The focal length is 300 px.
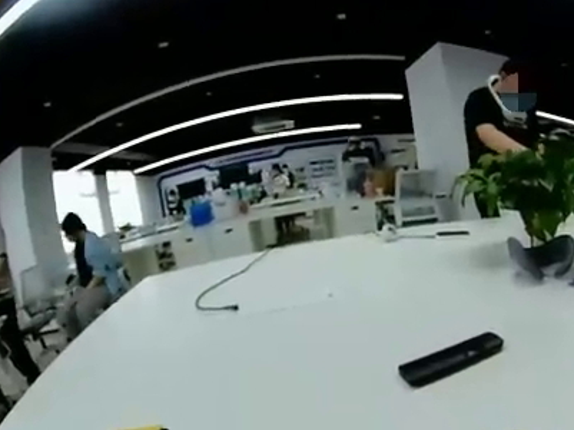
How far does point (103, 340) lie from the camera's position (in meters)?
0.580

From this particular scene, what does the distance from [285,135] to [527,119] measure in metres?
4.515

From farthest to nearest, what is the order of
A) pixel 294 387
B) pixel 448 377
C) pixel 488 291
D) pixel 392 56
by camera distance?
pixel 392 56 > pixel 488 291 > pixel 294 387 > pixel 448 377

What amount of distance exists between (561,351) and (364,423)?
286mm

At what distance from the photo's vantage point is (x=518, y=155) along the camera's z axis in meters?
0.555

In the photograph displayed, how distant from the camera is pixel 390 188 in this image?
293.7 centimetres

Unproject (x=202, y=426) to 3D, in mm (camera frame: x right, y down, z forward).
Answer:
(-110, 234, 280)

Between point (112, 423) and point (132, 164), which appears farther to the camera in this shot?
point (132, 164)

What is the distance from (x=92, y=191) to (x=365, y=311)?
203.07 inches

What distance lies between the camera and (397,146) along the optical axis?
4890 mm

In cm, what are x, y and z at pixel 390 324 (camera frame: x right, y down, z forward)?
(16.1, 17.0, 43.4)

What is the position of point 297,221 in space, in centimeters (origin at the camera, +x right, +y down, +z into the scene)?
(12.7, 8.3, 386.0)

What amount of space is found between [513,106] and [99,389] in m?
1.808

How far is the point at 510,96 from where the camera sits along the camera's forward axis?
1.130 meters

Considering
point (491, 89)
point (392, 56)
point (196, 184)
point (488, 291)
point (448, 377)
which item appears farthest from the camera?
point (196, 184)

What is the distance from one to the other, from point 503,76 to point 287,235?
3041 mm

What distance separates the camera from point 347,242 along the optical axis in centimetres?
105.1

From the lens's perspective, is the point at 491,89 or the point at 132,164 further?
the point at 132,164

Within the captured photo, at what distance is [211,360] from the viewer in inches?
16.90

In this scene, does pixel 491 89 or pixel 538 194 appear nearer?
pixel 538 194

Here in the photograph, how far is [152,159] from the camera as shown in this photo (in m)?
5.484

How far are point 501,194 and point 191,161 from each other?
218.69 inches

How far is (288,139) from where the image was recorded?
5400 millimetres
